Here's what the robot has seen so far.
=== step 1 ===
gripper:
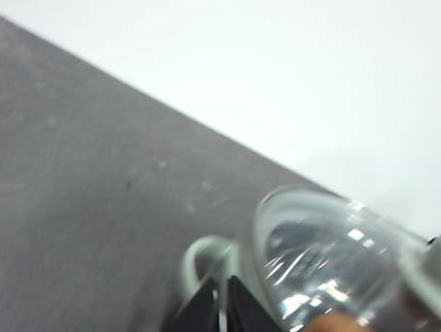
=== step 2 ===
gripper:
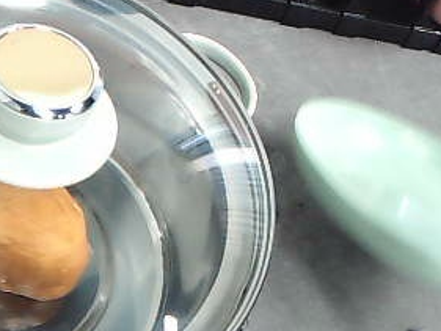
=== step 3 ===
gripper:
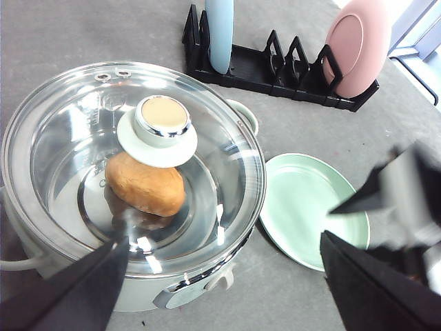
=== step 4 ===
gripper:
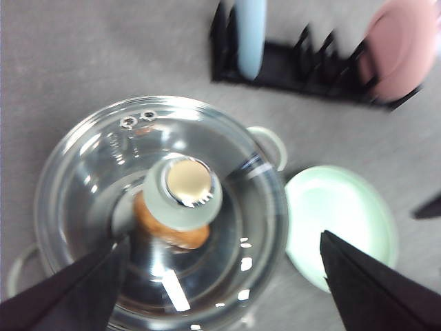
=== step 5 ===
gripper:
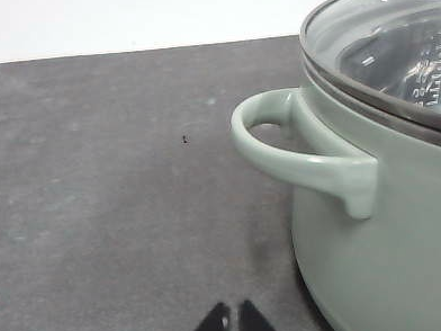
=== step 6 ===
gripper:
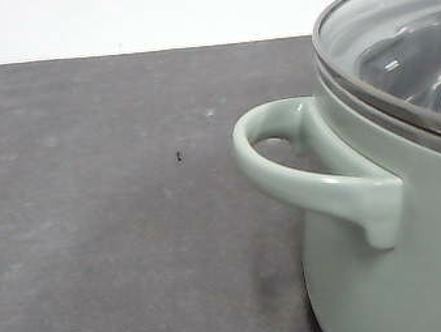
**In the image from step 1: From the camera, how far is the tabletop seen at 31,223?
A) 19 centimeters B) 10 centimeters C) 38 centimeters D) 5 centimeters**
C

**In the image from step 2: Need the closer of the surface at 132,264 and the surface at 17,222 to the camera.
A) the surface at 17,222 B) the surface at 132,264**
A

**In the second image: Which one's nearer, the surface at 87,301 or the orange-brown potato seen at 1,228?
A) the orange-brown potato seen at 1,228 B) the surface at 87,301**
A

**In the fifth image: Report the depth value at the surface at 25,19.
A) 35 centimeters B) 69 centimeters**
B

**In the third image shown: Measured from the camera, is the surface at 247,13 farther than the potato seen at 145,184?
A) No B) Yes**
B

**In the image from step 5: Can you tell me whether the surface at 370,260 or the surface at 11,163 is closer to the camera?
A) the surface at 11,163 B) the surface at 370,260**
B

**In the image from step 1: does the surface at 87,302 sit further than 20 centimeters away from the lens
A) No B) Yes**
B

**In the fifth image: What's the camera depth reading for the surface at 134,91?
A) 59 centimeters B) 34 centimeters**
A

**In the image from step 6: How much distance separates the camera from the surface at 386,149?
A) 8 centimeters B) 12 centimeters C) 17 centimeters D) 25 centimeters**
C

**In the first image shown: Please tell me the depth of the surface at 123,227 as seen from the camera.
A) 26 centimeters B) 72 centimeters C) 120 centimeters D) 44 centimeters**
D

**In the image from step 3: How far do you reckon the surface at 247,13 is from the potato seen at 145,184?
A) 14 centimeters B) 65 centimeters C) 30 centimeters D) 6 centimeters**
B

